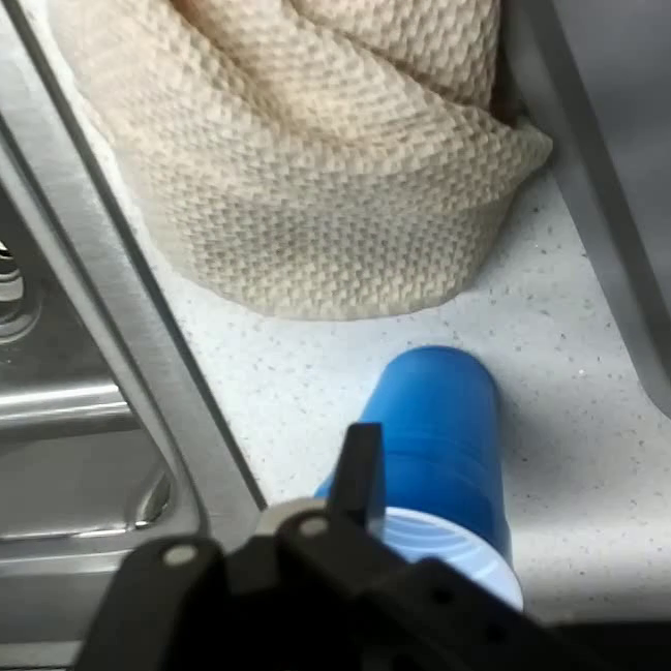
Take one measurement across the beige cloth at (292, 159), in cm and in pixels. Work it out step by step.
Physical span ≈ 14.0 cm
Opposite edges: (120, 159), (544, 159)
Apparent span = 544 − 120 = 424 px
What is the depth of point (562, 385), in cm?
35.9
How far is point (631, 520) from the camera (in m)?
0.41
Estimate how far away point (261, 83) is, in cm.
22.8
